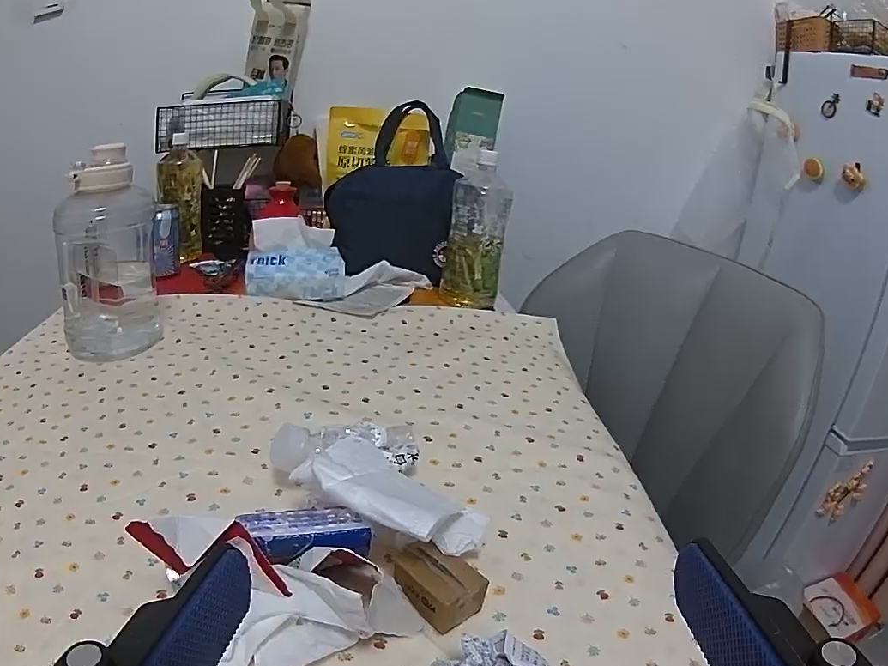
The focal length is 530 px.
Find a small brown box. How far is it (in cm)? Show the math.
Pixel: (443, 585)
Endpoints: (405, 548), (472, 615)
Size in pixels = sqrt((472 - 405)**2 + (615 - 548)**2) = 95 px
True size ~ 5.2 cm
Distance from the camera = focal length * true size / size in pixels = 530 * 5.2 / 95 = 29.0 cm
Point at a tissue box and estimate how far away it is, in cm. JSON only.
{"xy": [295, 272], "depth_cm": 66.6}
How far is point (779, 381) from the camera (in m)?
0.557
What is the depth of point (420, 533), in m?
0.256
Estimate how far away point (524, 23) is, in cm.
92.6
